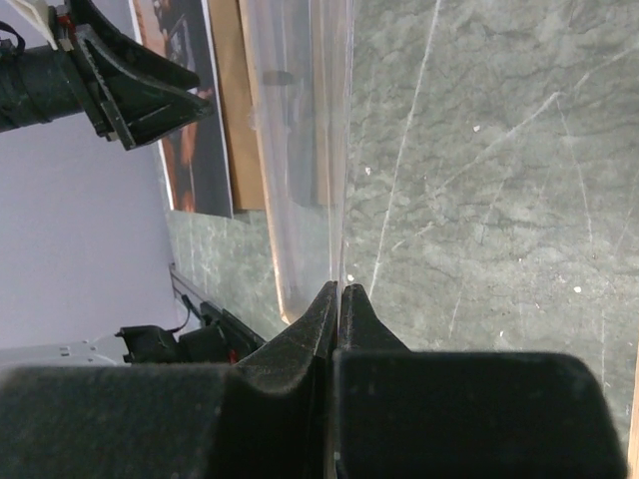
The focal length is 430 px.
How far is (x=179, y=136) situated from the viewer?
25.57 inches

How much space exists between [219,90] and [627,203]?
432 mm

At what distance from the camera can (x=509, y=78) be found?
20.2 centimetres

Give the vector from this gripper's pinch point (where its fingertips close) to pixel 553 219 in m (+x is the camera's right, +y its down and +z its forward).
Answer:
(0.104, -0.028, 0.049)

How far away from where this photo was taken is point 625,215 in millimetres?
170

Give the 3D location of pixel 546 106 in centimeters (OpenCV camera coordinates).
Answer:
(10.5, -6.2, 18.9)

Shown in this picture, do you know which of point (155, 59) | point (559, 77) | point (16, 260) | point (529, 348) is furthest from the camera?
point (16, 260)

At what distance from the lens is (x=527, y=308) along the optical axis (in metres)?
0.221

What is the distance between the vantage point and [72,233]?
78.8 cm

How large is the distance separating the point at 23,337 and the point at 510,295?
0.827 meters

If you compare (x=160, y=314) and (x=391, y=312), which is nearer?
(x=391, y=312)

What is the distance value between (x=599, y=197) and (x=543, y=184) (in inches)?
1.05

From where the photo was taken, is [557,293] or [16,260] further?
[16,260]

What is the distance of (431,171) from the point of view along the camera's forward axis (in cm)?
25.8

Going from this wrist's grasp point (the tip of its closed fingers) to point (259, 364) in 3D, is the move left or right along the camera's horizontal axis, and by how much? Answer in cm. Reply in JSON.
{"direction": "left", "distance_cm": 2.0}

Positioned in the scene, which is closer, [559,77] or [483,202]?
[559,77]

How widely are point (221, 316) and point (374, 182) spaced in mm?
437

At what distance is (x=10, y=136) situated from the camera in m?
0.718

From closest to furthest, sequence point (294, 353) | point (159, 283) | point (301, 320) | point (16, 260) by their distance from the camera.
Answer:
point (294, 353) → point (301, 320) → point (16, 260) → point (159, 283)

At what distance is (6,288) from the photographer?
751 mm

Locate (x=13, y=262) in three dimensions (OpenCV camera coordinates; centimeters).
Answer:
(-49.4, 3.8, 74.9)

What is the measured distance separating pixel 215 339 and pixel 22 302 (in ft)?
1.213

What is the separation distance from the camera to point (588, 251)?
187mm

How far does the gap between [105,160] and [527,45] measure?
768 mm

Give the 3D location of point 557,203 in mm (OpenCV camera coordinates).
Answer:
(113, -17, 194)

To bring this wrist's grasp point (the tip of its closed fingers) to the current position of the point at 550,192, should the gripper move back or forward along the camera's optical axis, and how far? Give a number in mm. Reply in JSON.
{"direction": "forward", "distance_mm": 47}

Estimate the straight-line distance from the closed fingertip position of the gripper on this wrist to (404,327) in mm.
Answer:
178
